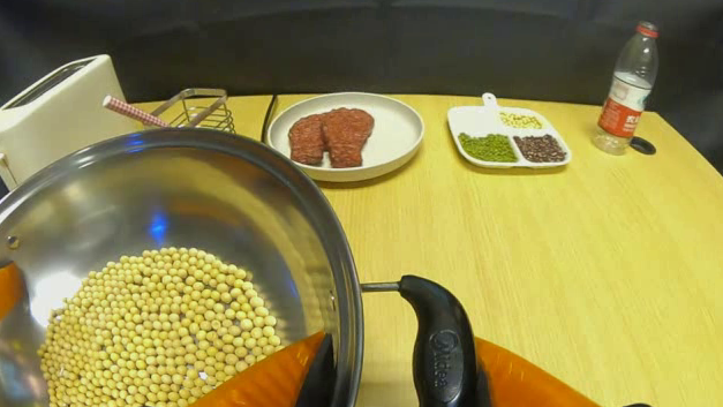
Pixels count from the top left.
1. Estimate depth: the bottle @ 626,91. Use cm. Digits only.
39.3
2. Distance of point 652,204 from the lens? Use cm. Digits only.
36.4
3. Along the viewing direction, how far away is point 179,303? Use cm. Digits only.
19.7
